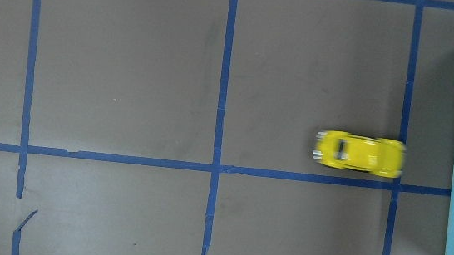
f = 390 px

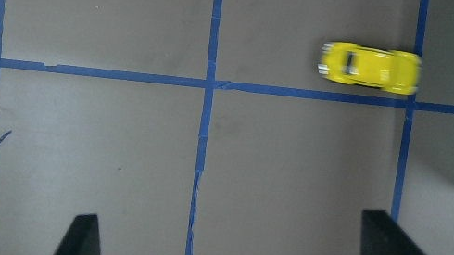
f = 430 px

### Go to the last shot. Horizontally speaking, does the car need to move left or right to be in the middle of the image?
left

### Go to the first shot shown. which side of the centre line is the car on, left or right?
right

